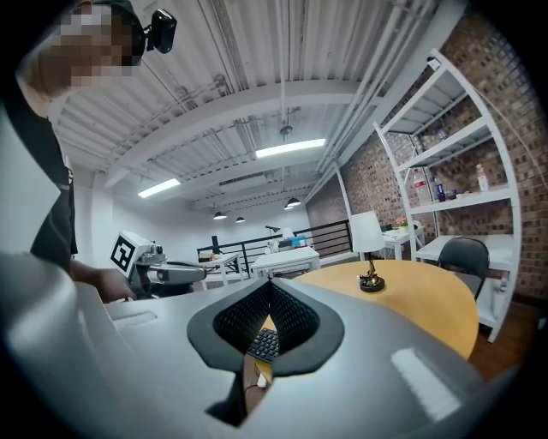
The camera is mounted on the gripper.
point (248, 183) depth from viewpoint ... 403.2 cm
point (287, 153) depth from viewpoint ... 319.3 cm
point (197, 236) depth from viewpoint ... 523.9 cm
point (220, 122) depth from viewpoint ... 147.7 cm
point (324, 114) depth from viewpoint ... 203.0 cm
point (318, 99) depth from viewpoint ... 133.3 cm
